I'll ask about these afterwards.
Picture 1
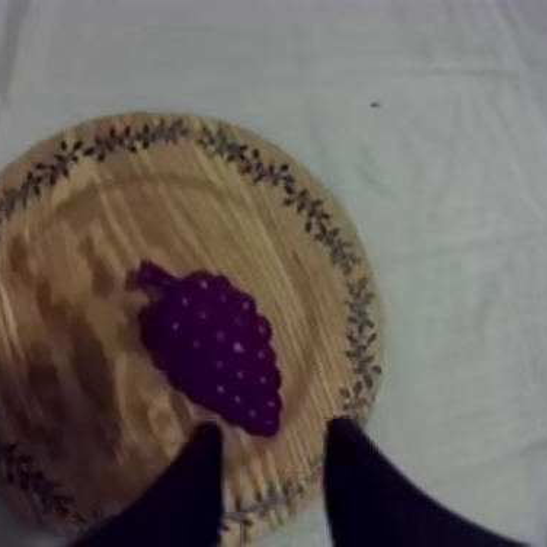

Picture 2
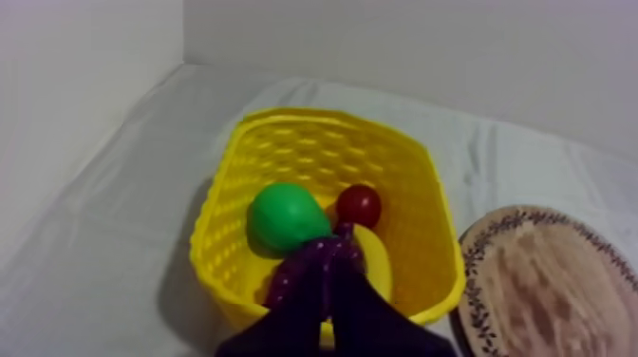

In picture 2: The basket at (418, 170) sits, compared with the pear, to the right in the photo.
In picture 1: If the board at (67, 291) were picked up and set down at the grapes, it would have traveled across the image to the right.
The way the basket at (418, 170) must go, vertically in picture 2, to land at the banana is down.
